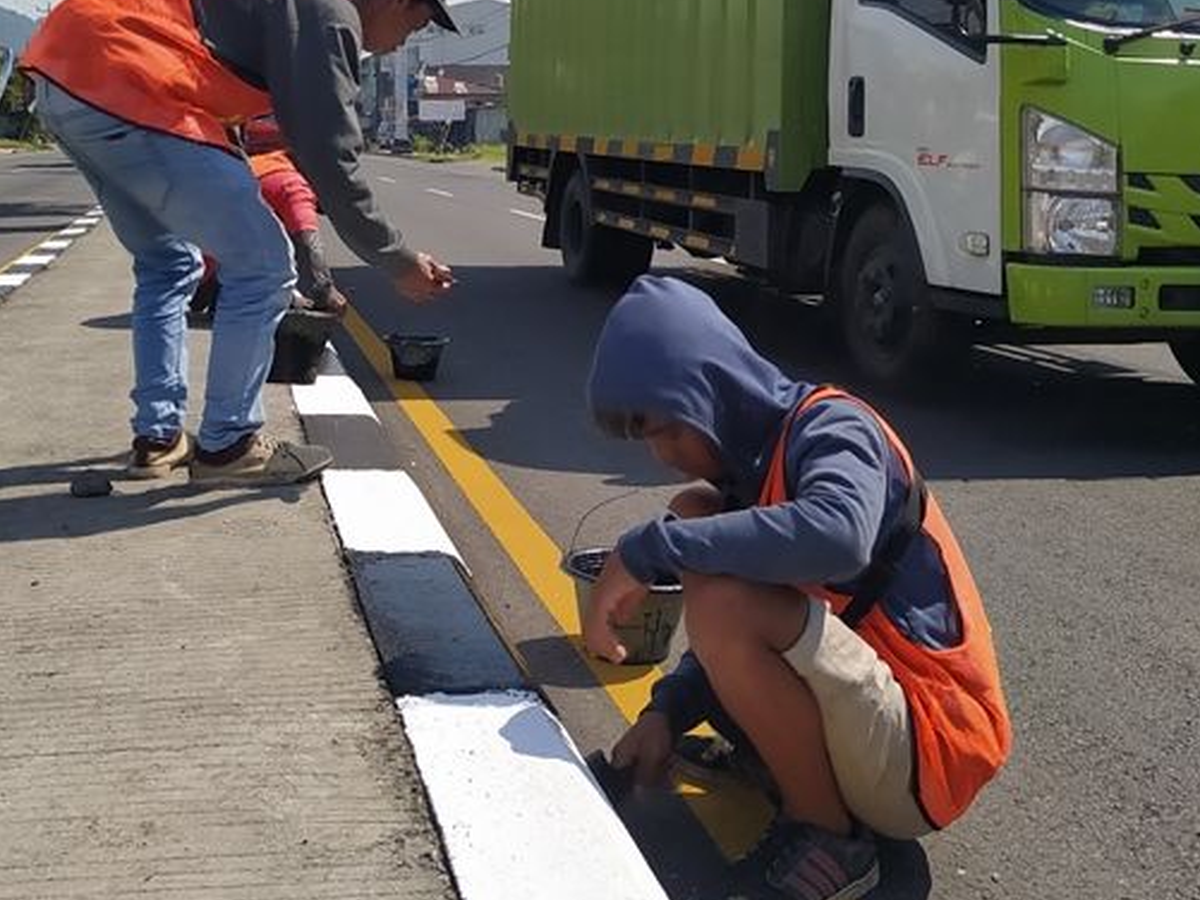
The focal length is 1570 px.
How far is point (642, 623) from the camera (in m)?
3.242
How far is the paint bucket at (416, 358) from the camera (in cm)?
753.9
